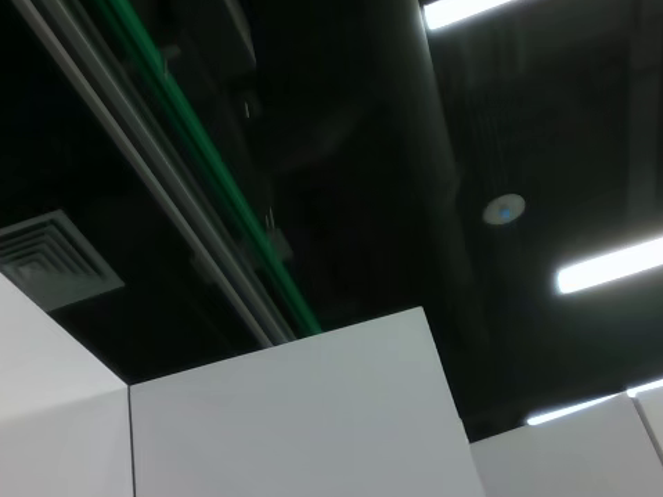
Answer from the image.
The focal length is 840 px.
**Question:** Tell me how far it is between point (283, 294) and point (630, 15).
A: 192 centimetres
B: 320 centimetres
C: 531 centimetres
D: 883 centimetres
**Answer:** A

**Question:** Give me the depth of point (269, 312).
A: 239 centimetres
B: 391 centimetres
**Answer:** B

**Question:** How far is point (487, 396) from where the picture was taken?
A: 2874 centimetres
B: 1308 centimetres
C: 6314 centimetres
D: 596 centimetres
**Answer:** D

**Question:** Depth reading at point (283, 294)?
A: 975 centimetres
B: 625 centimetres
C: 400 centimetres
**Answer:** C

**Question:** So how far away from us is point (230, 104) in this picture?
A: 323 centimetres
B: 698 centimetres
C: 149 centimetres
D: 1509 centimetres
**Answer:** A

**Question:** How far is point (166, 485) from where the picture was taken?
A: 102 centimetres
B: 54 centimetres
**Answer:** A

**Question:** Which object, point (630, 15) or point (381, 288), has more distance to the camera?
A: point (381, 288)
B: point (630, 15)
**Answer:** A

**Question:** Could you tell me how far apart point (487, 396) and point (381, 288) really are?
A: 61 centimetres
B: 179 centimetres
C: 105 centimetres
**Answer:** B

